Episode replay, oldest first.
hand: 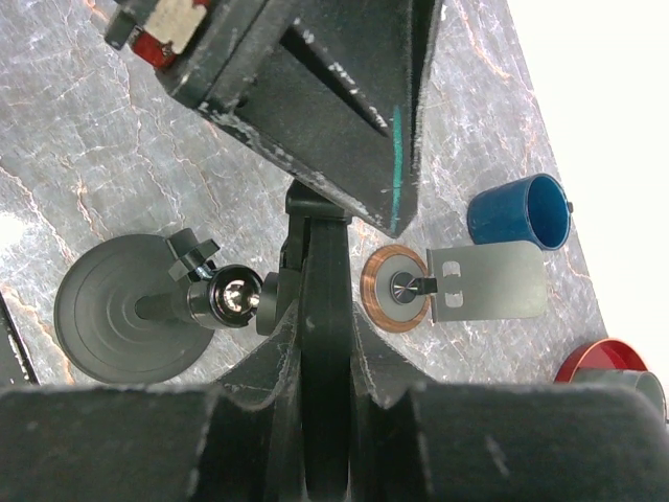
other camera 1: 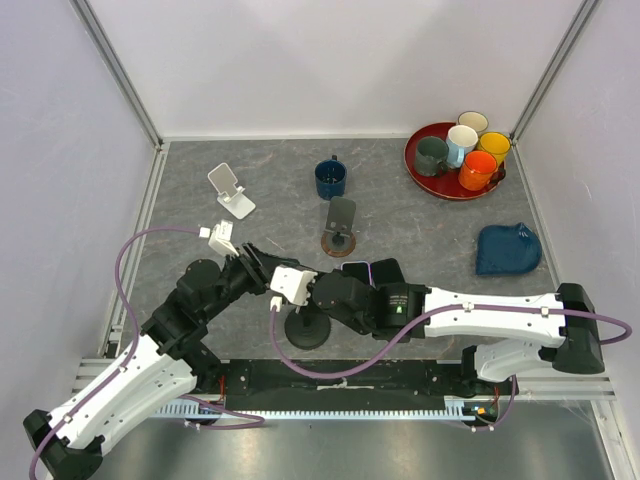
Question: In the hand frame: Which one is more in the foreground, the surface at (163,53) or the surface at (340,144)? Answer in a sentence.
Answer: Of the surface at (163,53) and the surface at (340,144), the shallower in depth is the surface at (163,53).

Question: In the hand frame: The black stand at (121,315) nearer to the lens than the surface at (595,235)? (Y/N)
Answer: Y

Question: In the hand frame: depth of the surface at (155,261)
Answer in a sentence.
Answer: The surface at (155,261) has a depth from the camera of 31.0 cm.

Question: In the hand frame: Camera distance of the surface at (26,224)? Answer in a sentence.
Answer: The camera is separated from the surface at (26,224) by 27.9 cm.

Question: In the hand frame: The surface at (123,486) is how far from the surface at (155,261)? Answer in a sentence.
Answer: The distance of the surface at (155,261) from the surface at (123,486) is about 30.6 cm.

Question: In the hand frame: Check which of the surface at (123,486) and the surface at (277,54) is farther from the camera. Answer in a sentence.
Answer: Depth comparison of the surface at (123,486) and the surface at (277,54): the farther is the surface at (277,54).

